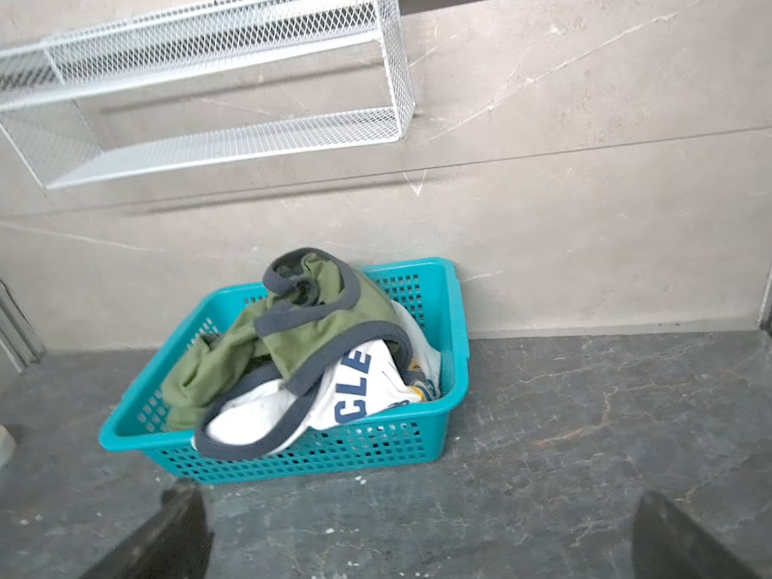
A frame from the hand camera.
[request] How far apart sideways are the gripper tips and the teal basket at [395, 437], and in what direction (cm)?
[reply] left 2.6 cm
[request] is the grey trim strap at [285, 315] more right than the gripper fingers
[reply] nope
[request] Please estimate how far the grey trim strap at [285, 315] lies ahead of the gripper tips along its pointing axis. Report lengths in cm.
[reply] 26.1 cm
